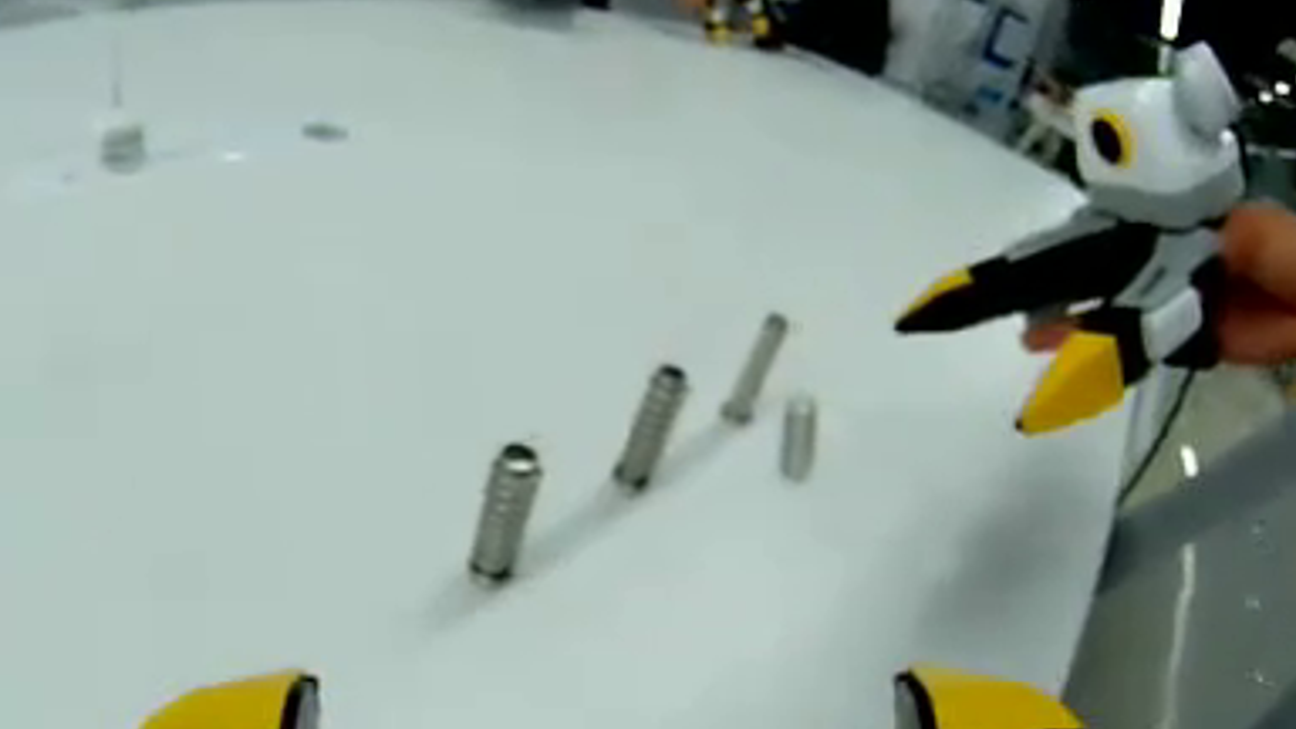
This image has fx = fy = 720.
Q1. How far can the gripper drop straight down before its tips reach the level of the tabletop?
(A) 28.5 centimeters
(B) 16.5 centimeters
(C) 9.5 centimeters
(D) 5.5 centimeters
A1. C

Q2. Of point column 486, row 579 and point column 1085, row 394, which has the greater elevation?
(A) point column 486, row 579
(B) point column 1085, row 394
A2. B

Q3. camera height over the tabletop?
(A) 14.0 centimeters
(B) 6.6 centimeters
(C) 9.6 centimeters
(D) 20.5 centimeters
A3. D

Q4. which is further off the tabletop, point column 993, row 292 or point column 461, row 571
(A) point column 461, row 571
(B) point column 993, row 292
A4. B

